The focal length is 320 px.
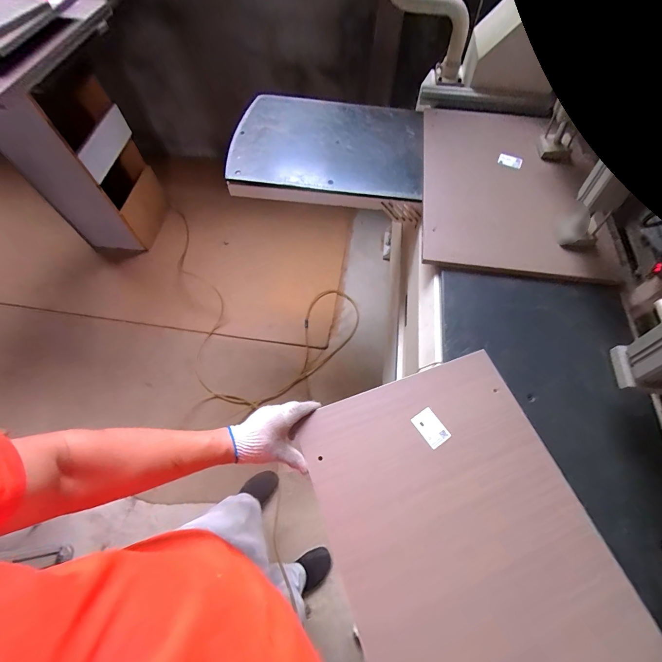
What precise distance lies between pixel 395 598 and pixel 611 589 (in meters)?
0.31

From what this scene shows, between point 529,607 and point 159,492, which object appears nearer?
point 529,607

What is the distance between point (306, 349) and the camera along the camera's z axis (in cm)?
151.0

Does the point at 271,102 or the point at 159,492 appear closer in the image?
the point at 271,102

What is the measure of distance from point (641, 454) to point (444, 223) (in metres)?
0.60

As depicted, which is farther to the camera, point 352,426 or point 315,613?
point 315,613

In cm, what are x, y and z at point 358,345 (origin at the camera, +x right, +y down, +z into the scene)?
(13.0, 6.7, 149.3)

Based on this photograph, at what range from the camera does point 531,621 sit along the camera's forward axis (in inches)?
17.26

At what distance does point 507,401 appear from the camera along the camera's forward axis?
0.58 meters

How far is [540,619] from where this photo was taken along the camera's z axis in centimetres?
44.0

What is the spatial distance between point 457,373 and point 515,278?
0.31 metres

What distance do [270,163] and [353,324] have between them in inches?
32.72

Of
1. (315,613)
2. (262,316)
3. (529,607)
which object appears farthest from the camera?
(262,316)

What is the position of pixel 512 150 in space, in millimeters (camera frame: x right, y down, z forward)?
(518, -517, 916)

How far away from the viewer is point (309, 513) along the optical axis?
1235mm

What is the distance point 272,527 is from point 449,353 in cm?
100.4

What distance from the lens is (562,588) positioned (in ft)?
1.50

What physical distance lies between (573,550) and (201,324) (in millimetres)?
1548

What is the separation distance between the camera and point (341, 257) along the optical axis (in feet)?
5.57

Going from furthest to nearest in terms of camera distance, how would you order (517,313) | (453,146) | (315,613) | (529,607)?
(315,613) > (453,146) > (517,313) > (529,607)

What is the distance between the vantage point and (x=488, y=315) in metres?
0.69

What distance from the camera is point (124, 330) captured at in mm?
1709

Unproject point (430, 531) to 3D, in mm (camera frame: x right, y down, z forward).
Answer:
(152, 308, 492)
